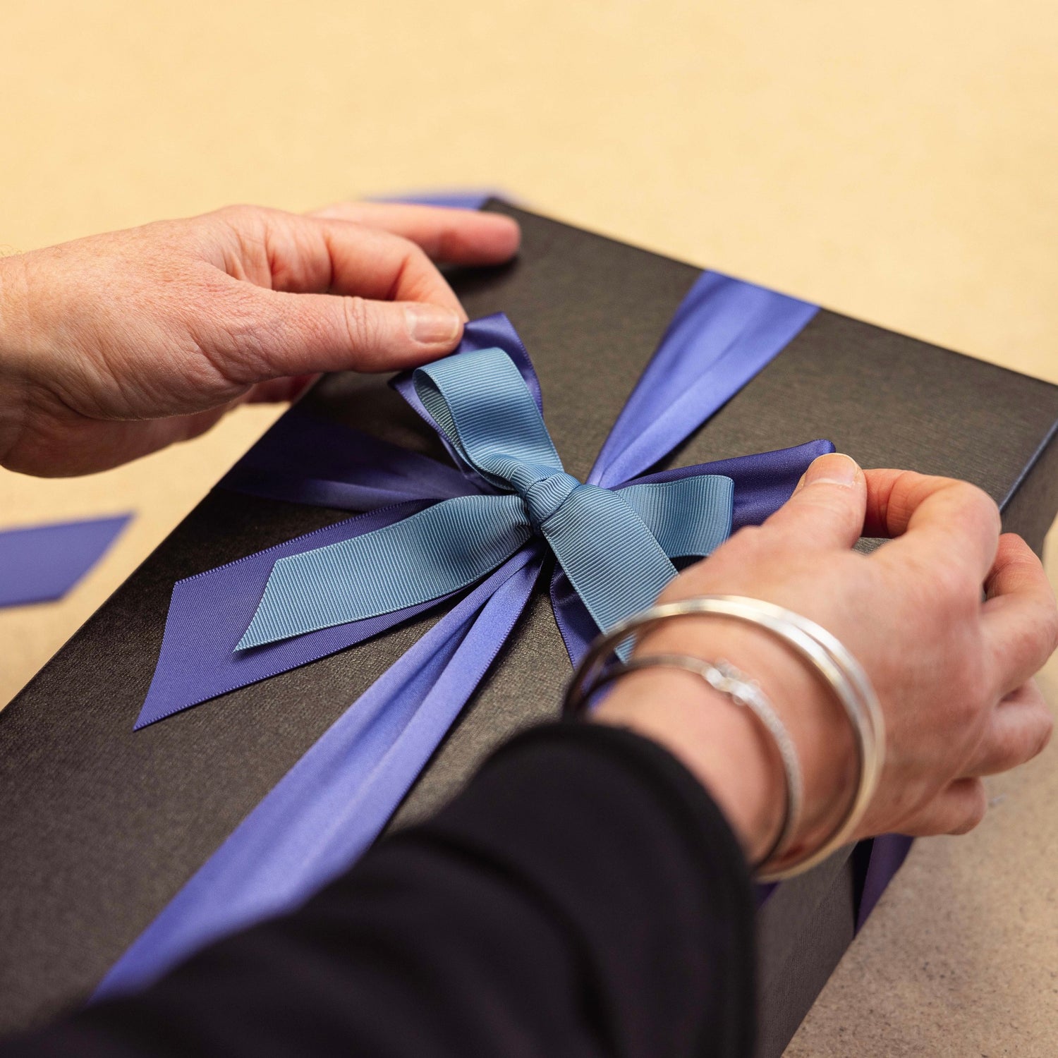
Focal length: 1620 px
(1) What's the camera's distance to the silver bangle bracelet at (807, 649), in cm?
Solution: Estimated at 35.2 centimeters.
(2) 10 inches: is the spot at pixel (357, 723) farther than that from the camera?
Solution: yes
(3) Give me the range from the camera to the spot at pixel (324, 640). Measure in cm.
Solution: The spot at pixel (324, 640) sits about 45.2 centimeters away.
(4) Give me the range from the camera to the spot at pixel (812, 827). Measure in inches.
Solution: That's 14.7 inches.
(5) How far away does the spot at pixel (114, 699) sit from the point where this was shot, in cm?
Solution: 44.9 centimeters from the camera.
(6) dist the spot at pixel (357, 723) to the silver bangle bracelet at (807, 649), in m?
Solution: roughly 0.133 meters
